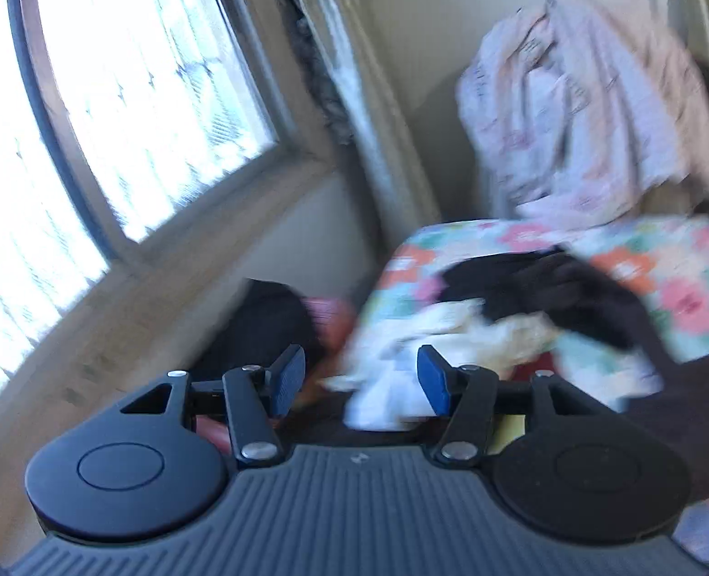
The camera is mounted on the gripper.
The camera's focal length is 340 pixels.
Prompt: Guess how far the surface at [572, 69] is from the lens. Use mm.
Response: 627 mm

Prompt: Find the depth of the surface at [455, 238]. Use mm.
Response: 872 mm

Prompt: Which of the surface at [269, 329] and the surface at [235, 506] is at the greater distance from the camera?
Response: the surface at [269, 329]

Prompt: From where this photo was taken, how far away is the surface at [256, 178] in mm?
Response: 951 mm

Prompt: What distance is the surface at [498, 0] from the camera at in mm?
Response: 838 mm

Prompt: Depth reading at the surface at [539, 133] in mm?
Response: 806 mm

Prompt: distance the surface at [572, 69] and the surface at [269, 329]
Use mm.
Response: 994 mm

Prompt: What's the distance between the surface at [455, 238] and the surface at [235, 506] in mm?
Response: 892 mm

